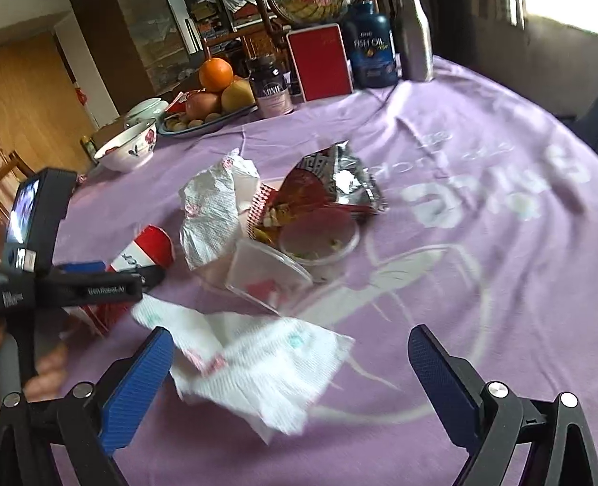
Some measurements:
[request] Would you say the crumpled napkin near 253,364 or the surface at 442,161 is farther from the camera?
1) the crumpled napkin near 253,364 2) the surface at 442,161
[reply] 2)
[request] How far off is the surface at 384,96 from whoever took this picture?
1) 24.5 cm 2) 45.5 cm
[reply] 2)
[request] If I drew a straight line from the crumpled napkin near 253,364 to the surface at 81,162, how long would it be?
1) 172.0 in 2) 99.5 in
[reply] 2)
